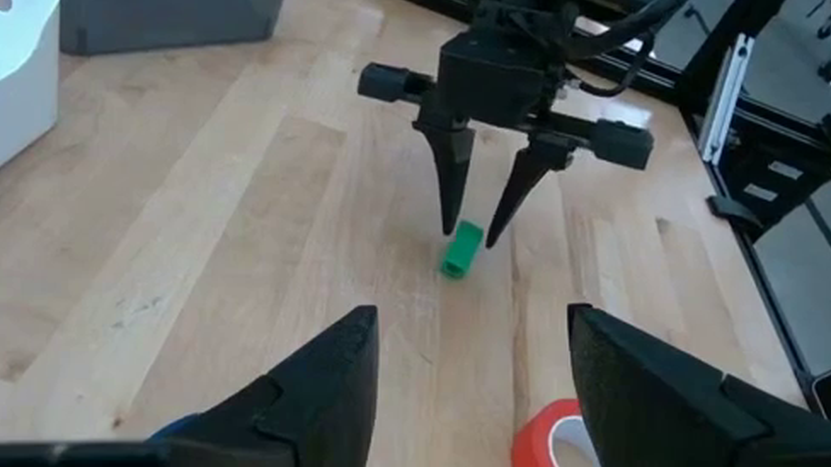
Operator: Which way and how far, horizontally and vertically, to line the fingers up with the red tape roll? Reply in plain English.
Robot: You'd go 0.063 meters to the right and 0.155 meters down.
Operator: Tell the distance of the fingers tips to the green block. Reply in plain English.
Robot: approx 0.249 meters
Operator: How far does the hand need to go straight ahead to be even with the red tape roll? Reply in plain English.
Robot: Estimated 0.131 meters.
